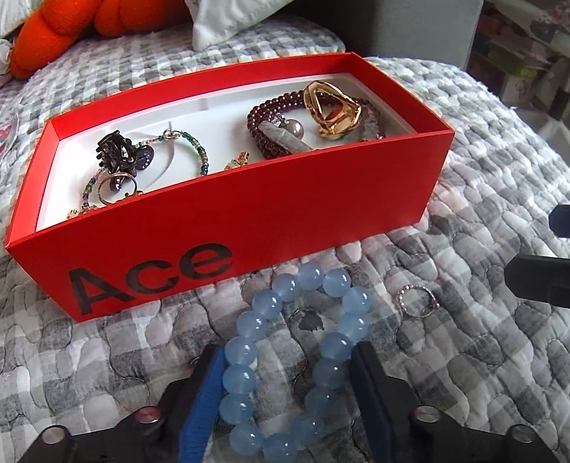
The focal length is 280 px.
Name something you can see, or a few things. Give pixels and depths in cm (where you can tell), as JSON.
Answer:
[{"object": "small silver ring", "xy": [418, 302]}, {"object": "pale blue bead bracelet", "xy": [297, 358]}, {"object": "gold bangle", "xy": [329, 110]}, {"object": "dark red bead bracelet", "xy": [266, 114]}, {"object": "grey checked quilt", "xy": [492, 363], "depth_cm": 11.2}]

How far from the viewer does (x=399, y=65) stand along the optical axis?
30.8cm

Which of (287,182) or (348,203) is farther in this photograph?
(348,203)

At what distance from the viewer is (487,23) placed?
986 millimetres

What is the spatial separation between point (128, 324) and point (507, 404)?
16.5cm

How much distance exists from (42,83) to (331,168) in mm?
528

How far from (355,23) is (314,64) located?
0.889ft

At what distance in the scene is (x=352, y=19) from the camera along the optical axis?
0.367m

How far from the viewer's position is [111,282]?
11.7 cm

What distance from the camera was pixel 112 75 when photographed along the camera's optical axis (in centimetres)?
34.8

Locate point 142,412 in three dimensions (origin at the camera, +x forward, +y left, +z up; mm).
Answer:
(71, 38, -46)

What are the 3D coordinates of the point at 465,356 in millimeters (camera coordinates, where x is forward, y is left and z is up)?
(116, -76, -51)

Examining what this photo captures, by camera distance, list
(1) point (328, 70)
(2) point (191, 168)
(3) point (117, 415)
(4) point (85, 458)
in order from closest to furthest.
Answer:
(4) point (85, 458) < (3) point (117, 415) < (2) point (191, 168) < (1) point (328, 70)

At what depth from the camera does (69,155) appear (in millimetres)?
143

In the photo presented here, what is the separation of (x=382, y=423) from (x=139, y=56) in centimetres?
49.1

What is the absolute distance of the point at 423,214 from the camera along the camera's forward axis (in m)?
0.169

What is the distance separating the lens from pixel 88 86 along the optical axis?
33.3 centimetres

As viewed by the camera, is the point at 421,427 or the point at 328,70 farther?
the point at 328,70
